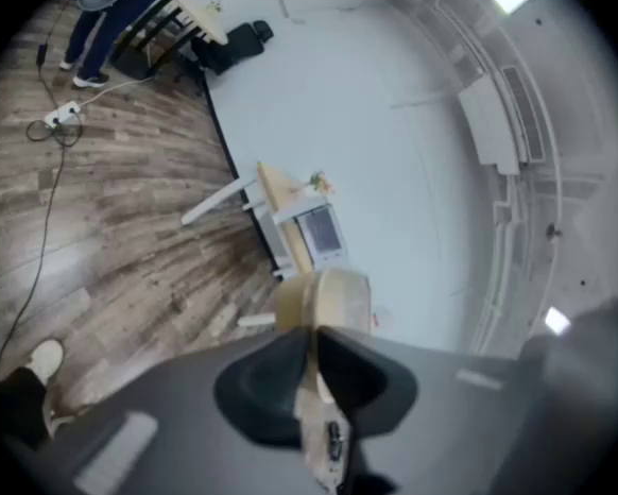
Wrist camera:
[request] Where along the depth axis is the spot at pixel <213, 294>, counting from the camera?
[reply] About 103.9 cm
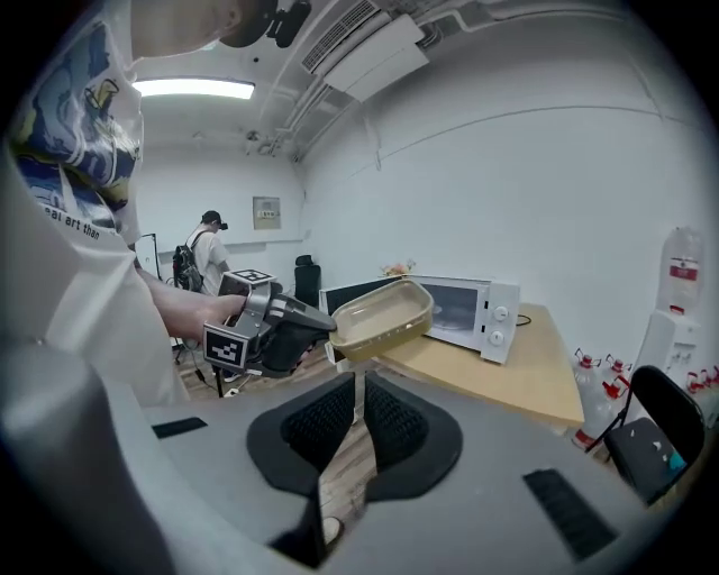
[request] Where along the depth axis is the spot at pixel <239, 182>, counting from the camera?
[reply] About 212.0 cm
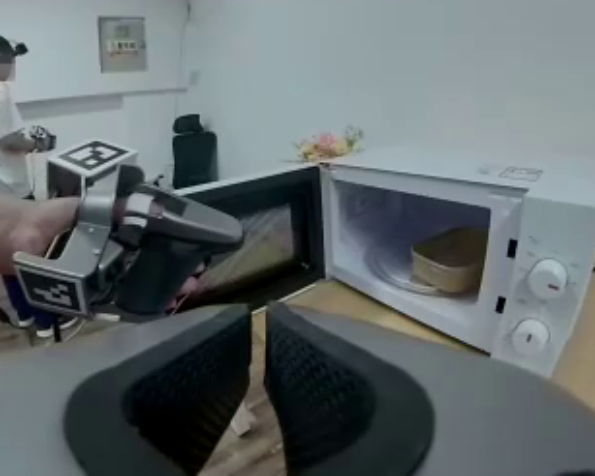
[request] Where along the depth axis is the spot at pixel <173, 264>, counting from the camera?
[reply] About 24.6 cm
